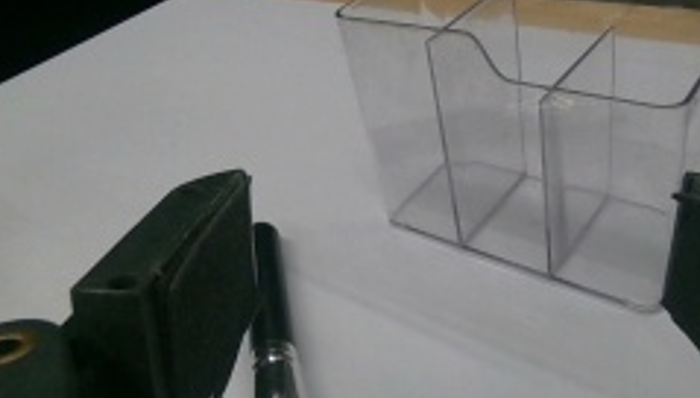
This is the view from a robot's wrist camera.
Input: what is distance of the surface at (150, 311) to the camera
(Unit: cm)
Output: 7.3 centimeters
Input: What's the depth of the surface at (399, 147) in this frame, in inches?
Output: 10.1 inches
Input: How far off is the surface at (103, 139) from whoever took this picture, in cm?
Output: 42.2 centimeters
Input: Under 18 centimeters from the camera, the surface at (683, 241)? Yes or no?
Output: Yes
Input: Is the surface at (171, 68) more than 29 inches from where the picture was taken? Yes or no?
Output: No
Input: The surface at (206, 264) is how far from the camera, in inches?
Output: 3.3 inches
